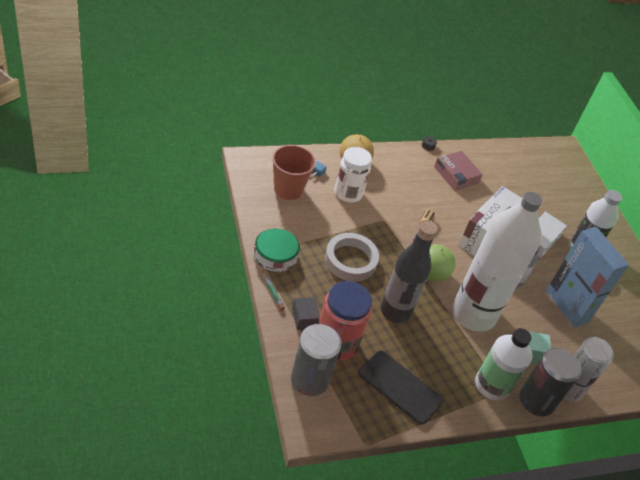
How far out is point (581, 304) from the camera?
59.50 inches

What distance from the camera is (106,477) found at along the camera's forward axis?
6.716 ft

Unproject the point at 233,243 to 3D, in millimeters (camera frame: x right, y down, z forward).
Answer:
(-279, 11, 2620)

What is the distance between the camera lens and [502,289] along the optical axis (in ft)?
4.620

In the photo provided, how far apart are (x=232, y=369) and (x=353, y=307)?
1.065 m

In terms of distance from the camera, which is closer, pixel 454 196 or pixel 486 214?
pixel 486 214

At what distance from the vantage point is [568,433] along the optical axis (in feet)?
6.723

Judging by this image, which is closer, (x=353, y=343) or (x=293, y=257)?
(x=353, y=343)

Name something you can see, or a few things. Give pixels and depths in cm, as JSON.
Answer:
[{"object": "jar", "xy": [353, 174], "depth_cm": 160.3}, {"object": "box", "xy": [458, 170], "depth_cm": 174.5}]

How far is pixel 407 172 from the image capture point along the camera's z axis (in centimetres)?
175.9

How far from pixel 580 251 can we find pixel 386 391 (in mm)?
445

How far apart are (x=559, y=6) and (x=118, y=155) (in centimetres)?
233.6

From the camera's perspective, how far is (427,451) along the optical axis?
88.21 inches

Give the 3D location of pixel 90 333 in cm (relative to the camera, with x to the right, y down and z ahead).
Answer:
(-65.4, 26.6, 231.5)

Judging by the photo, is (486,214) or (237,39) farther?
(237,39)

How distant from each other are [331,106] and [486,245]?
1876 mm

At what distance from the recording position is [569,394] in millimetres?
1413

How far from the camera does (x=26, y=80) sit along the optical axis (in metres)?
2.394
